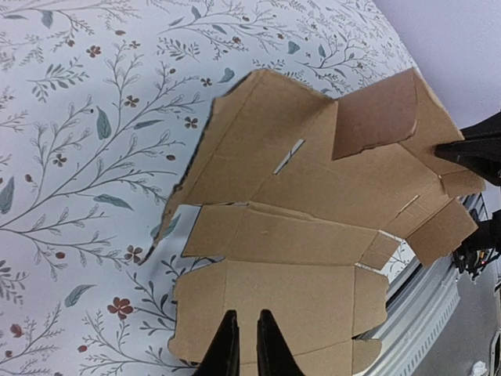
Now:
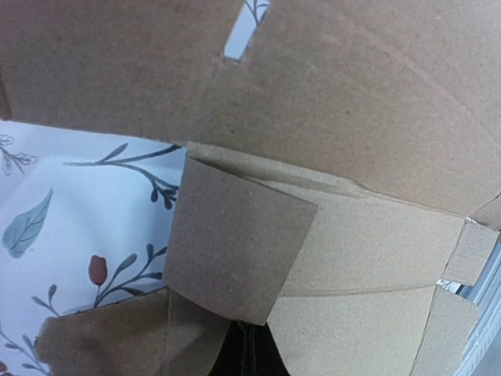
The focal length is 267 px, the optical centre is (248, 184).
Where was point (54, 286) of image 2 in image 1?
[174, 255]
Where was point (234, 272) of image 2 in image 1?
[257, 245]
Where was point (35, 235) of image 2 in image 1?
[169, 232]
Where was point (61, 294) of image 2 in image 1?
[177, 260]
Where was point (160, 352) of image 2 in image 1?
[220, 287]
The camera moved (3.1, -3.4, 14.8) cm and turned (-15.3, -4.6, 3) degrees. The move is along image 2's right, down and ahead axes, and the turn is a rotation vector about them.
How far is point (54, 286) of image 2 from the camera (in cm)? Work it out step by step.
In image 1: (174, 255)
Lens distortion: too large to triangulate
Estimated depth ≈ 7.7 cm
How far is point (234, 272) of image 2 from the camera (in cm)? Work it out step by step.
In image 1: (257, 245)
Lens distortion: small
Without the rotation = (257, 245) rotated by (15.3, 4.6, -3) degrees = (279, 172)
Parallax in y = 172 - 272 = -100 px
Pixels from centre = 172 - 184 = -12 px
Depth = (focal length * move down - pixels from centre * move ahead) / parallax = (267 * (-3.4) - (-12) * 14.8) / (-100) = (-907.8 - (-177.6)) / (-100) = -730.2 / (-100) = 7.3 cm
